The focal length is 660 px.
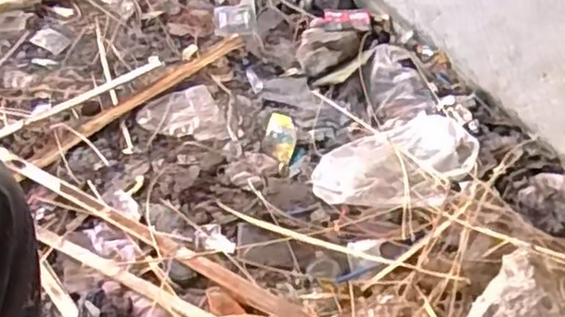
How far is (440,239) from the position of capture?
95.9 centimetres

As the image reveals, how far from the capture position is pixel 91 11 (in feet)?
4.050

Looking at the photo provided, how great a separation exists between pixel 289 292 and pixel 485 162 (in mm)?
354

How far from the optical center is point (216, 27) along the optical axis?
1.256 metres

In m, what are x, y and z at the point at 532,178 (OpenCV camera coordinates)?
(0.351, 0.025, 0.978)

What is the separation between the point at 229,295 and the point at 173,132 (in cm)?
31.5

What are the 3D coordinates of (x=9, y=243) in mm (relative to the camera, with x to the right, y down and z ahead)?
(-179, 55, 428)

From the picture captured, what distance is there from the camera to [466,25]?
109.5cm

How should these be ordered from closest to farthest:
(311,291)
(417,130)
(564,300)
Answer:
(564,300)
(311,291)
(417,130)

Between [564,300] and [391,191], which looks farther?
[391,191]

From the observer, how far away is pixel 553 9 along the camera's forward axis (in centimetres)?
94.1

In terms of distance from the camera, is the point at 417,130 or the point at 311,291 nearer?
the point at 311,291

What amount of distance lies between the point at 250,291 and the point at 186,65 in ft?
1.554

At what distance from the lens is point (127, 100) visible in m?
1.102

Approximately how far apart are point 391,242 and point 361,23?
45.3cm

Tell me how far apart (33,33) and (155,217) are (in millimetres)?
465

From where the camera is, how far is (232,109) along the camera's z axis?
113.3 centimetres

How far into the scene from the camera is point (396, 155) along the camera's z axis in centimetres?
103.5

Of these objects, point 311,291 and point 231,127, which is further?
point 231,127

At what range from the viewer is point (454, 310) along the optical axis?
92.9cm

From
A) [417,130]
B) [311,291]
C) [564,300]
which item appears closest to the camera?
[564,300]

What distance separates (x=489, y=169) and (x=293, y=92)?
0.354 metres

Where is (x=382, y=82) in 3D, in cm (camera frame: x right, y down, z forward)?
(17.1, -13.2, 115.3)
